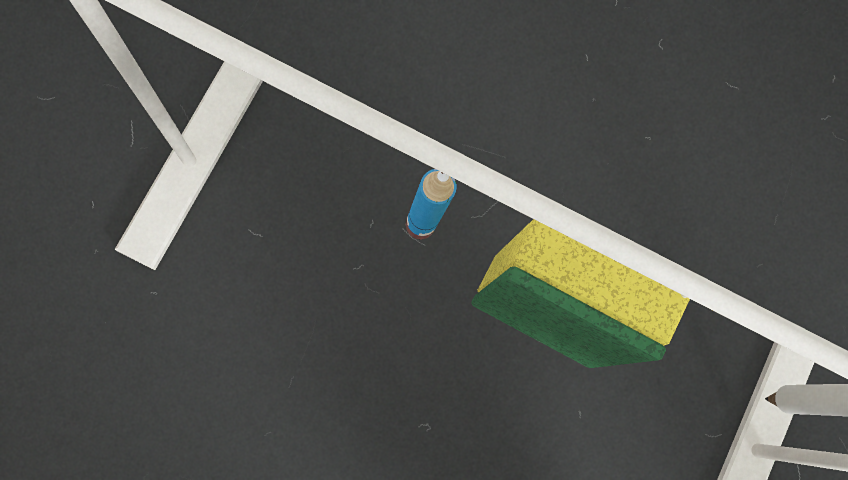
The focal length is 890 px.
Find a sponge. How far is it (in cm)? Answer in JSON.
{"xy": [579, 300], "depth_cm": 35.9}
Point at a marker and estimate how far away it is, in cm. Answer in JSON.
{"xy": [430, 203], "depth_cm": 38.8}
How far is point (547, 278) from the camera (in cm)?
35.9
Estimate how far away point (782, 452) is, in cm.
59.7
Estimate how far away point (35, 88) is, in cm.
65.2
